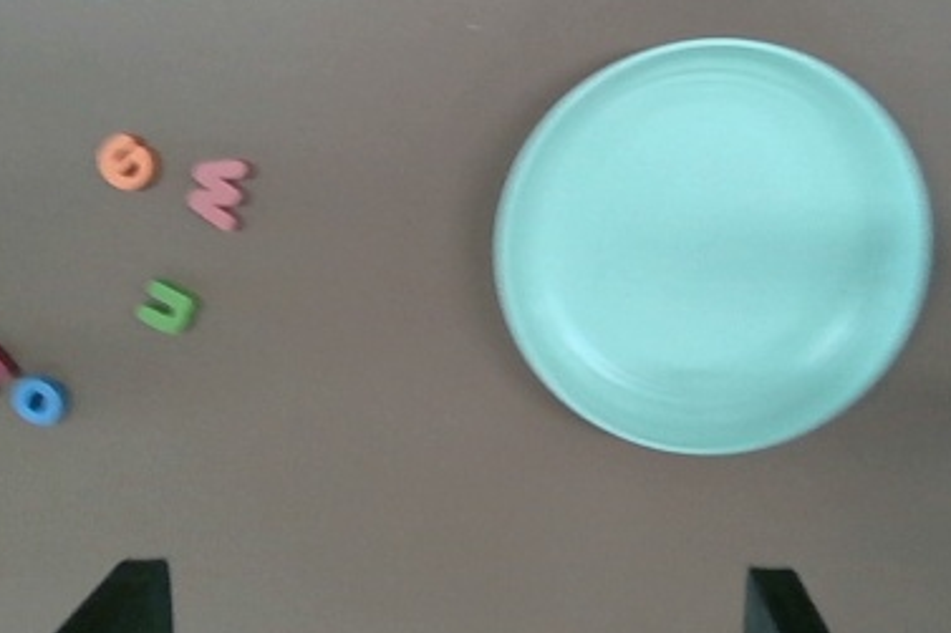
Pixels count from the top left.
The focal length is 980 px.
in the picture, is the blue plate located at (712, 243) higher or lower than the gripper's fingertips Higher.
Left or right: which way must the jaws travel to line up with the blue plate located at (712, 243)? Right.
